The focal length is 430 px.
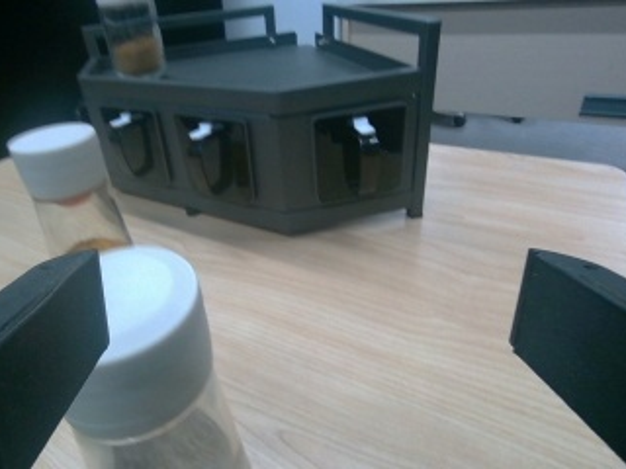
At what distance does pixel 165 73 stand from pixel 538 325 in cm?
58.3

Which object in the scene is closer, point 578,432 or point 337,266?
point 578,432

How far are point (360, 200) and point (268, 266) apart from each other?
120 millimetres

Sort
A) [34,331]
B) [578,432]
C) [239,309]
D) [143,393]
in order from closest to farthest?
[34,331] → [143,393] → [578,432] → [239,309]

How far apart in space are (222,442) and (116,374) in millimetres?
73

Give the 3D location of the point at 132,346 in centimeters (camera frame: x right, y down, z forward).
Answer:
(-5.6, 3.5, 12.6)

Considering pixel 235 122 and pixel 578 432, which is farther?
pixel 235 122

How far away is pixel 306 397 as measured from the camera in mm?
286

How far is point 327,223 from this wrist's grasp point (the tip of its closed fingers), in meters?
0.341

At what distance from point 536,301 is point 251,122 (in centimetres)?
34.3

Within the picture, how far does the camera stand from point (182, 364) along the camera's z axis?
0.140 metres

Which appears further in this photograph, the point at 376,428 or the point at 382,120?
the point at 382,120

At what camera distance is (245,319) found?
34.9 centimetres

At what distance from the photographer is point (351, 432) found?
10.42 inches

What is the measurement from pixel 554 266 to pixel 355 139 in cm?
32.8

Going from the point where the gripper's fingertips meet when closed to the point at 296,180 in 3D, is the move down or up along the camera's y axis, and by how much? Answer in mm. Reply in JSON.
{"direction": "up", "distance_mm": 59}

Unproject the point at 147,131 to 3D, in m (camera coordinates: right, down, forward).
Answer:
(-0.188, -0.117, 0.468)

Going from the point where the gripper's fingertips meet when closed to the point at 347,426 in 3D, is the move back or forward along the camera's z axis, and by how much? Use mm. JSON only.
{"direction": "forward", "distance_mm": 155}

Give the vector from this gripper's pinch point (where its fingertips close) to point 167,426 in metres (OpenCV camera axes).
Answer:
(-0.049, 0.061, 0.033)

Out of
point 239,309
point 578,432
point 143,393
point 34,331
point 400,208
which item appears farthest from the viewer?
point 400,208

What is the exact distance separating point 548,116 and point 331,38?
4.015ft

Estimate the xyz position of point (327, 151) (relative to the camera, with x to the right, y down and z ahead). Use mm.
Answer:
(13, -79, 409)

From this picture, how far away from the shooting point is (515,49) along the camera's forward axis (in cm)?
147.3

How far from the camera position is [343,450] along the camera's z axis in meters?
0.255

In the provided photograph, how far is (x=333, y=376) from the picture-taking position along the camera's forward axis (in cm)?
30.1

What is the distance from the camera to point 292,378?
0.300 metres

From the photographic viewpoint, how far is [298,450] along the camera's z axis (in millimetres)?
255
